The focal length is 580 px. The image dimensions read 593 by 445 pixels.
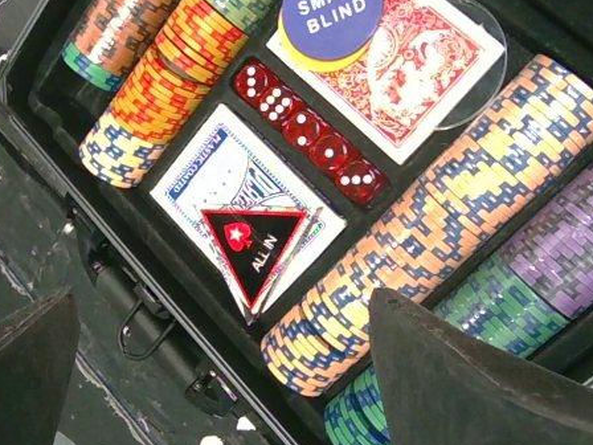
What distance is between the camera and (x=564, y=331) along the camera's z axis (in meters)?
0.242

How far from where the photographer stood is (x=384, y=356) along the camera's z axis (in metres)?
0.134

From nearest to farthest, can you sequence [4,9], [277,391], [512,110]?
[512,110], [277,391], [4,9]

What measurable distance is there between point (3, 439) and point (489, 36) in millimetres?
234

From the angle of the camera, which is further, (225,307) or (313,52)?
(225,307)

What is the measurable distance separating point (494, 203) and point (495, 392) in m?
0.168

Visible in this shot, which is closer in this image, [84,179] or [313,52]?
[313,52]

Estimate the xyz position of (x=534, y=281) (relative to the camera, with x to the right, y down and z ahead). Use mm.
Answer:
(91, 23, 235)

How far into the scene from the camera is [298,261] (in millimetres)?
284

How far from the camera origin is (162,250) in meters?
0.301

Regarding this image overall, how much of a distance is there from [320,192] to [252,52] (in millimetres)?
80

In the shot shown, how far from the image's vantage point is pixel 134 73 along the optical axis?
294mm

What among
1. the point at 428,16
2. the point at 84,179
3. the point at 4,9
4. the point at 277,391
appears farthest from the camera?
the point at 4,9

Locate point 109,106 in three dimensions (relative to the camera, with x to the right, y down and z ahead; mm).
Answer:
(-102, -63, 301)

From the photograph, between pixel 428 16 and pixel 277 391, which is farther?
pixel 277 391

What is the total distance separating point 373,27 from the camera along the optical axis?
0.859ft

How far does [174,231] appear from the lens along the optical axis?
31.1 centimetres

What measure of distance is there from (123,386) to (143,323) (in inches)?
2.33

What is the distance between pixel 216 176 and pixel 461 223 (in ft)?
0.407

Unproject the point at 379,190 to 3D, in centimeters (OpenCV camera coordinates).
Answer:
(3.8, -1.5, 27.6)

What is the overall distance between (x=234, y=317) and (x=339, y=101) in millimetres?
119

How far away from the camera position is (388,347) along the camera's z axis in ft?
0.435

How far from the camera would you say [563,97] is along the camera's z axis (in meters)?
0.227
